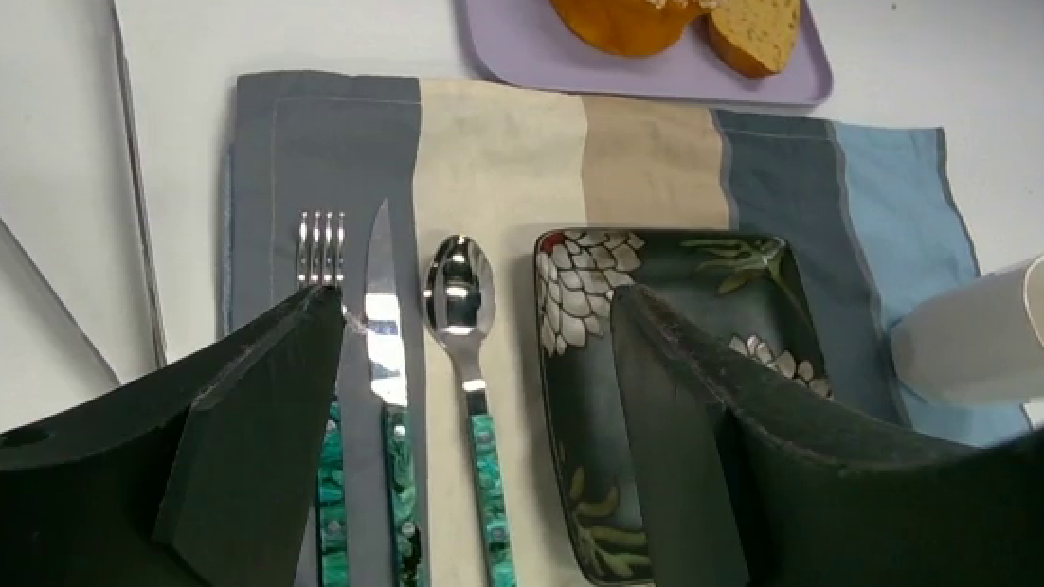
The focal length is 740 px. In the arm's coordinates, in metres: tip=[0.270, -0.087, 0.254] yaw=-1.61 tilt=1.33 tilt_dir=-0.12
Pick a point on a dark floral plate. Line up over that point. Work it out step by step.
Dark floral plate: at (734, 281)
Where the gripper would land: (323, 447)
Gap right in the image ≈ 0.248 m
Gap up in the image ≈ 0.112 m
Image right, in the arm's axes = (cos(yaw), sin(yaw)) = (cos(-1.61), sin(-1.61)) = (-0.039, -0.999)
Image up, in the arm's axes = (-sin(yaw), cos(yaw)) = (0.999, -0.039)
Move = gap right × image right + gap up × image up = 0.248 × (-0.039, -0.999) + 0.112 × (0.999, -0.039) = (0.102, -0.252) m
New position = tip + move = (0.270, -0.087) + (0.102, -0.252) = (0.372, -0.339) m
Distance to move = √(0.102² + (-0.252)²) = 0.272 m
Already lined up (within 0.02 m)? 0.272 ≥ 0.02, so no
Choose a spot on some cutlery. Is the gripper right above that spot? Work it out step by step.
Cutlery: at (461, 292)
Where the gripper would land: (323, 447)
Gap right in the image ≈ 0.063 m
Gap up in the image ≈ 0.081 m
Image right, in the arm's axes = (cos(yaw), sin(yaw)) = (cos(-1.61), sin(-1.61)) = (-0.039, -0.999)
Image up, in the arm's axes = (-sin(yaw), cos(yaw)) = (0.999, -0.039)
Move = gap right × image right + gap up × image up = 0.063 × (-0.039, -0.999) + 0.081 × (0.999, -0.039) = (0.078, -0.066) m
New position = tip + move = (0.270, -0.087) + (0.078, -0.066) = (0.348, -0.153) m
Distance to move = √(0.078² + (-0.066)²) = 0.102 m
Lined up (within 0.02 m)? 0.102 ≥ 0.02, so no
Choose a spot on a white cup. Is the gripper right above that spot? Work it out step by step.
White cup: at (1012, 337)
Where the gripper would land: (323, 447)
Gap right in the image ≈ 0.371 m
Gap up in the image ≈ 0.063 m
Image right, in the arm's axes = (cos(yaw), sin(yaw)) = (cos(-1.61), sin(-1.61)) = (-0.039, -0.999)
Image up, in the arm's axes = (-sin(yaw), cos(yaw)) = (0.999, -0.039)
Move = gap right × image right + gap up × image up = 0.371 × (-0.039, -0.999) + 0.063 × (0.999, -0.039) = (0.048, -0.373) m
New position = tip + move = (0.270, -0.087) + (0.048, -0.373) = (0.318, -0.460) m
Distance to move = √(0.048² + (-0.373)²) = 0.376 m
Lined up (within 0.02 m)? 0.376 ≥ 0.02, so no
